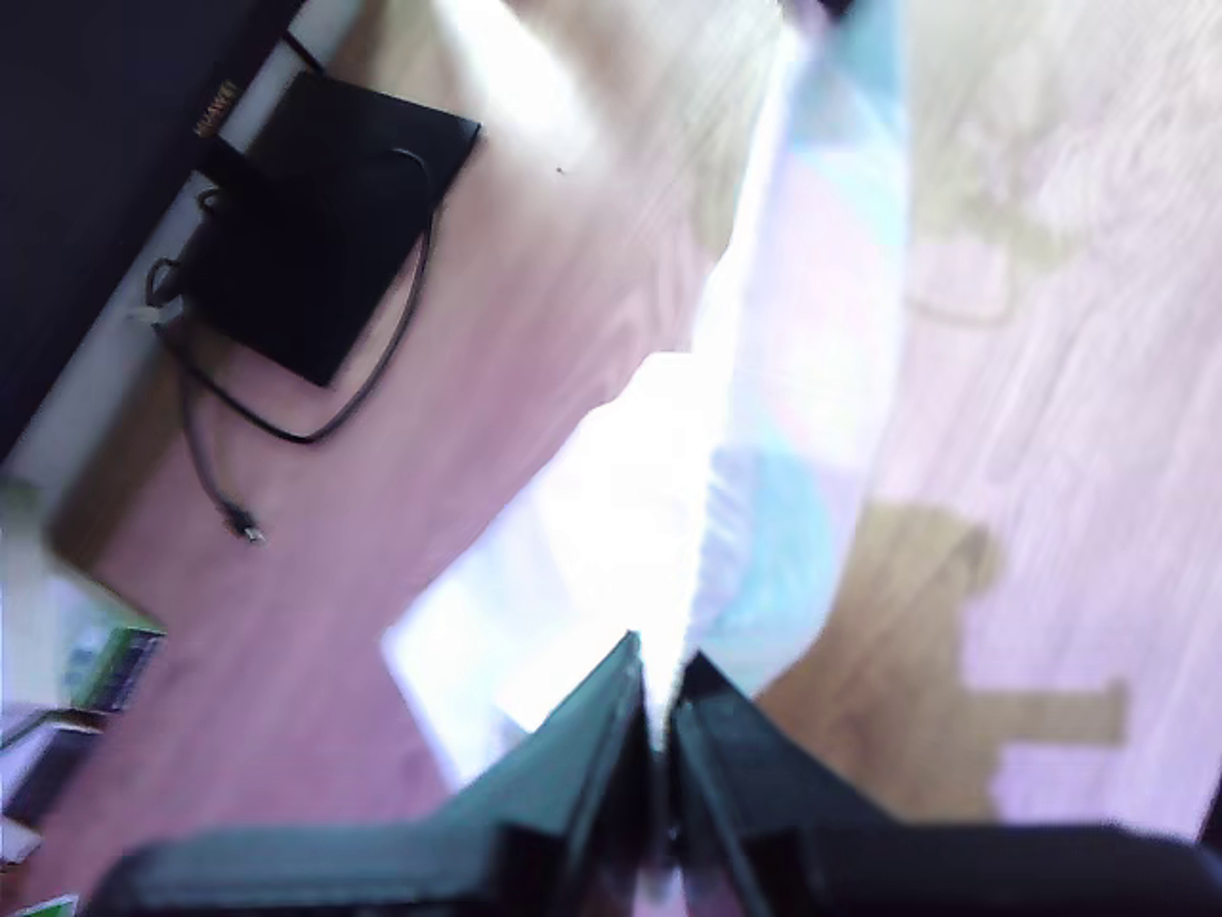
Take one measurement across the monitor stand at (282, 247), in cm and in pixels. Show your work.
Actual span ≈ 18.1 cm
Endpoints: (230, 337), (374, 92)
Span in the image = √((374 - 230)² + (337 - 92)²) = 284 px
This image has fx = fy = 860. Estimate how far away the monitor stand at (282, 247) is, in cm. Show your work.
Distance from the camera = focal length · actual span / span in the image = 860 · 18.1 / 284 = 54.8 cm
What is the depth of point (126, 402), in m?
0.57
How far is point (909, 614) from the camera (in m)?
0.33
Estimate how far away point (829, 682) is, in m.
0.34
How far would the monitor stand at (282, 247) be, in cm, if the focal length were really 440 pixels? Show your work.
Distance from the camera = focal length · actual span / span in the image = 440 · 18.1 / 284 = 28.0 cm
